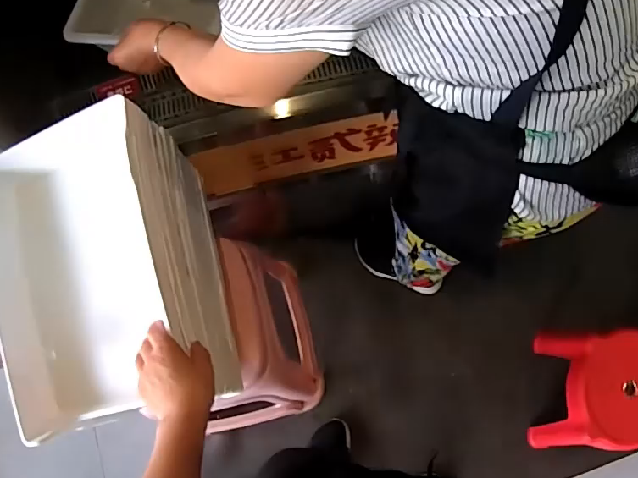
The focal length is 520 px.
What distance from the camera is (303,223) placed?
1.599 meters

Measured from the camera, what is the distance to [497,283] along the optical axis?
1.295m

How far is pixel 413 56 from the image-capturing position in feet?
1.326

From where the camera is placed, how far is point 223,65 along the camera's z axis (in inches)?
18.39

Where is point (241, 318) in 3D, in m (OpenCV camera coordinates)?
(-0.135, 0.138, 0.893)

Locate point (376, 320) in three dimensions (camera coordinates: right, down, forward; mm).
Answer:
(157, 220, 1398)

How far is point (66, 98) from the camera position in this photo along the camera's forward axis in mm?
863

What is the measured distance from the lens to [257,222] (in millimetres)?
1287

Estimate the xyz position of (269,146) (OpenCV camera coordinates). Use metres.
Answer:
(-0.089, -0.170, 0.941)

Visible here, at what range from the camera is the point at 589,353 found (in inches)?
41.17

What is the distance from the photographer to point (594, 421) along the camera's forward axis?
101.7 centimetres

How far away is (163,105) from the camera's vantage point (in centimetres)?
89.8
